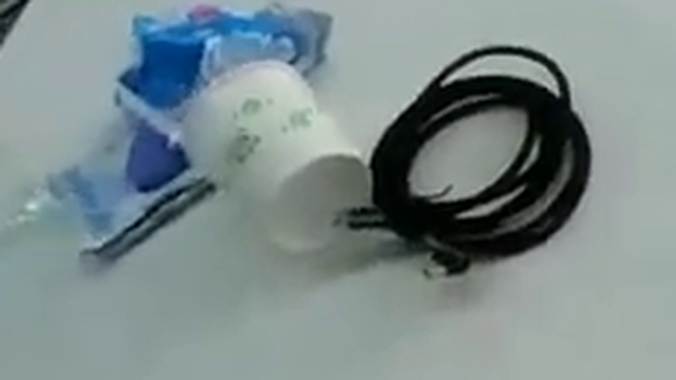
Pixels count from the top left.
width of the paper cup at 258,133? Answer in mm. 53 mm.
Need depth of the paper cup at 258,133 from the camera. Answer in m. 0.275 m.
